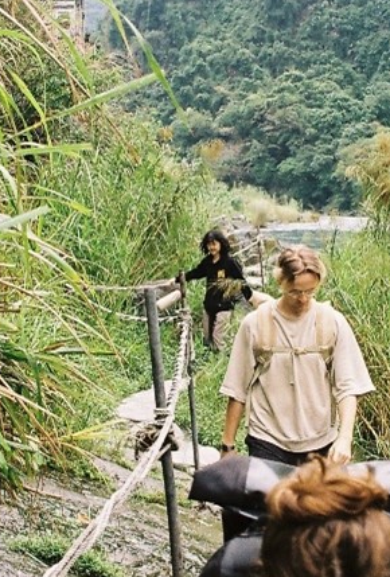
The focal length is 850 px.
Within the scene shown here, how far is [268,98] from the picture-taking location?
40.4m

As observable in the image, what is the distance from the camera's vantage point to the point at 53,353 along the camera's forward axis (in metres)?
2.01

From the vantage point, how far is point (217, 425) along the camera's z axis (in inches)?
241

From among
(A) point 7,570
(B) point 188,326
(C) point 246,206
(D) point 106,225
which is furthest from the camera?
(C) point 246,206

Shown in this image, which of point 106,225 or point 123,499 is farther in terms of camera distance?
point 106,225

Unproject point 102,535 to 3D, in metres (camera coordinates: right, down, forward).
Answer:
(-0.36, 0.98, 3.46)

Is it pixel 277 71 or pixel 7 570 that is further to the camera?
pixel 277 71

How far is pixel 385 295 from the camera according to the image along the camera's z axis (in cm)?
493

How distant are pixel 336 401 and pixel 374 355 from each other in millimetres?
1505

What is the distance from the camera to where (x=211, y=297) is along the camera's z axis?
22.0 ft

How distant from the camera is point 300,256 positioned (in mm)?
3288

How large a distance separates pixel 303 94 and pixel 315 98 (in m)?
0.94

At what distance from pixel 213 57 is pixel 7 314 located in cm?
5070

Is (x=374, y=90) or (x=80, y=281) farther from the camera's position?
(x=374, y=90)

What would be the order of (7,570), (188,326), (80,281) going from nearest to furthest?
(80,281)
(7,570)
(188,326)

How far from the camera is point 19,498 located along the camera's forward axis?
3084mm

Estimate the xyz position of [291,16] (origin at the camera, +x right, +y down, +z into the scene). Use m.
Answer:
(6.73, -19.05, 58.46)

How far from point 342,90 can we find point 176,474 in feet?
125

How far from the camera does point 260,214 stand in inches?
523

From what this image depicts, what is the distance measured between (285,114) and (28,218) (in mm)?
38412

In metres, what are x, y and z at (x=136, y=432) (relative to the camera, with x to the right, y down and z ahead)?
(-0.17, 0.43, 2.57)

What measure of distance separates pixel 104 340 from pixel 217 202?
9.95m

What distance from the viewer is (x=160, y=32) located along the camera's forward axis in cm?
5356
